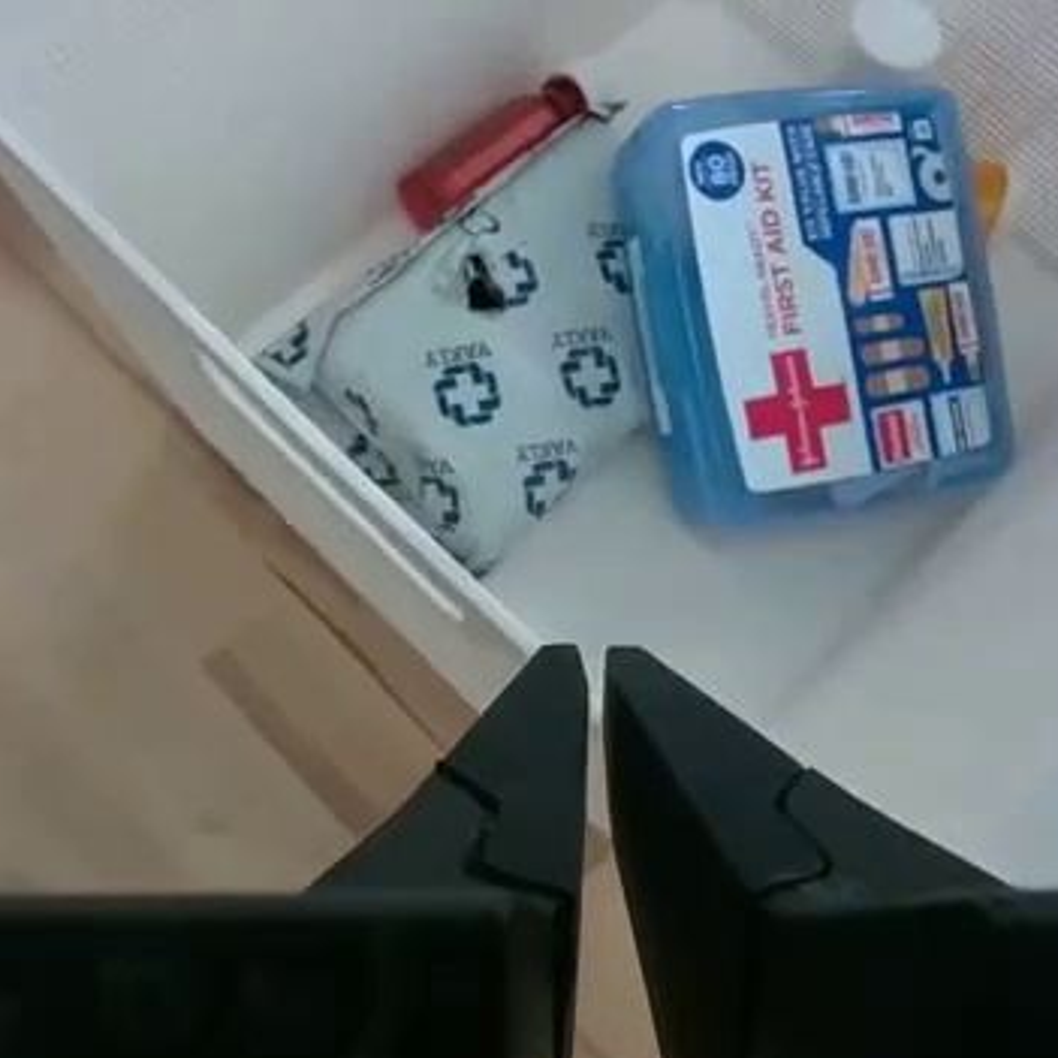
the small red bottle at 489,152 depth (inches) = 16
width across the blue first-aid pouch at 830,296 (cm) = 14
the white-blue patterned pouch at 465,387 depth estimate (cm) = 36
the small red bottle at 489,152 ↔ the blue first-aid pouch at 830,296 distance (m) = 0.15
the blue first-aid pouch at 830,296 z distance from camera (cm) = 36
